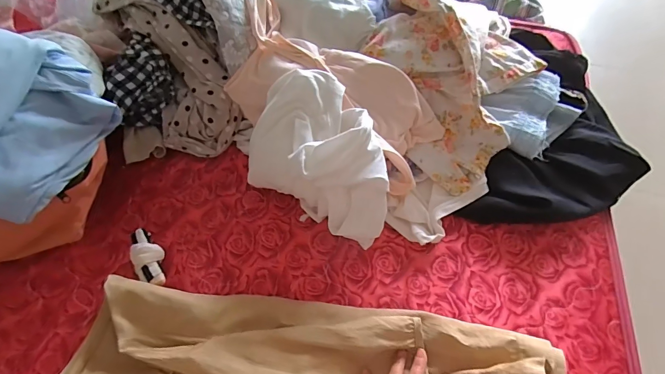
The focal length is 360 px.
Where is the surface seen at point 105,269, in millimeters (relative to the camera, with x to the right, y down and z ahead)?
(-334, 122, 532)

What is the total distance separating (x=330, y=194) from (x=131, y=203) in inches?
13.35

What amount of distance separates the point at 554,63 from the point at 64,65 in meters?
0.777

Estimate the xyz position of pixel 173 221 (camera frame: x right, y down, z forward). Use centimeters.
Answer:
(-25.6, 5.5, 58.1)

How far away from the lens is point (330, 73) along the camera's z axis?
542 mm

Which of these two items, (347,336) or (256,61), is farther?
(256,61)

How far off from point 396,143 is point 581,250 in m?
0.309

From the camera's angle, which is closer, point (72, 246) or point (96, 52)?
point (72, 246)

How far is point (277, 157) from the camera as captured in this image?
518 mm

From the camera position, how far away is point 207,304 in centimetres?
48.2

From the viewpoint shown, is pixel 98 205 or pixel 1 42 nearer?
pixel 1 42

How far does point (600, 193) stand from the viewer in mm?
550

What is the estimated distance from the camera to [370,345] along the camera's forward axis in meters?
0.450

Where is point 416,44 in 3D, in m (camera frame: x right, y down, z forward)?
(0.135, -0.229, 0.578)

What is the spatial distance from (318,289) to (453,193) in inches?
9.95

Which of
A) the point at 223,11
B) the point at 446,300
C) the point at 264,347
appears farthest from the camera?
the point at 223,11

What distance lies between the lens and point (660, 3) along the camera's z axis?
1.406 meters

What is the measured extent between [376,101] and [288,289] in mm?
306

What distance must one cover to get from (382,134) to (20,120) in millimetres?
498

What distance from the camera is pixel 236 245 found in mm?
552

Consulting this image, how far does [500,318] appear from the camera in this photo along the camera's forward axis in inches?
19.22

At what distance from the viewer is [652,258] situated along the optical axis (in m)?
1.053

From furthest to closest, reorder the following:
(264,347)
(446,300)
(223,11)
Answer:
(223,11), (446,300), (264,347)
